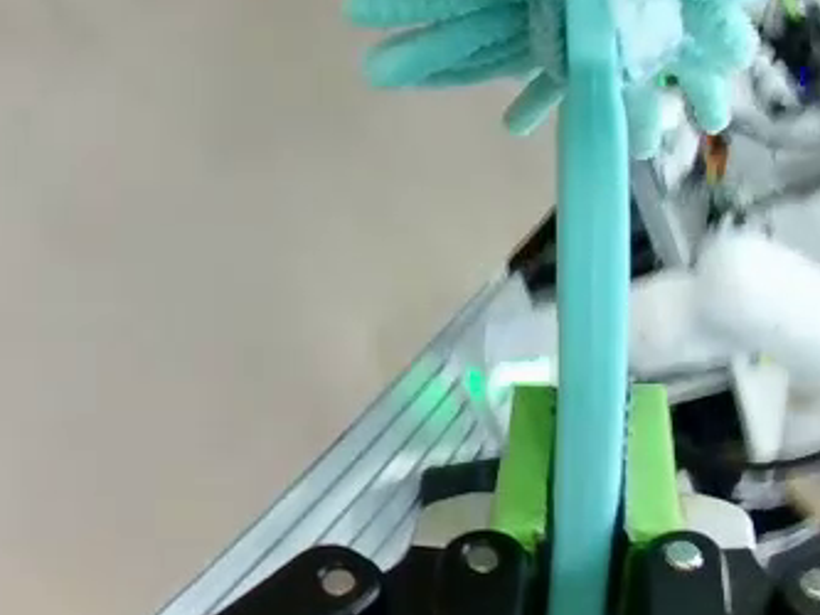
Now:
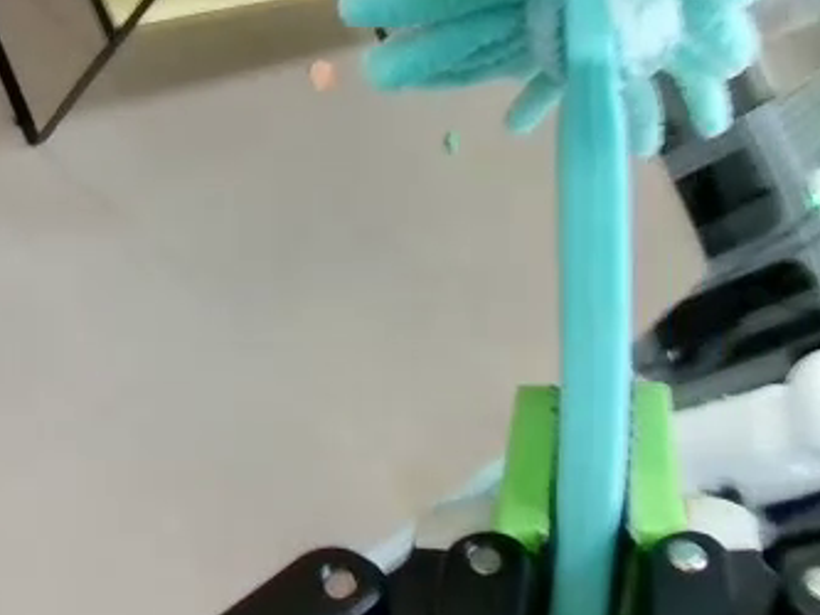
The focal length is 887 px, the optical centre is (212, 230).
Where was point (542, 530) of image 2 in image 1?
on the gripper
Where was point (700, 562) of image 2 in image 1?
on the gripper
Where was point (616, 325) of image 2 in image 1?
on the gripper
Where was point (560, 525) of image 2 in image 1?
on the gripper
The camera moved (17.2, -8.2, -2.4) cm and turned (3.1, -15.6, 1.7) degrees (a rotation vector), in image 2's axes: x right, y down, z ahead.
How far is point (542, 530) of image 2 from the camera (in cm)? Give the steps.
Same point in image 1: it moves with the camera, so can't triangulate
Depth by eye ≈ 11.1 cm
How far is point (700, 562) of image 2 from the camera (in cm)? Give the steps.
Same point in image 1: it moves with the camera, so can't triangulate
Depth by eye ≈ 9.2 cm
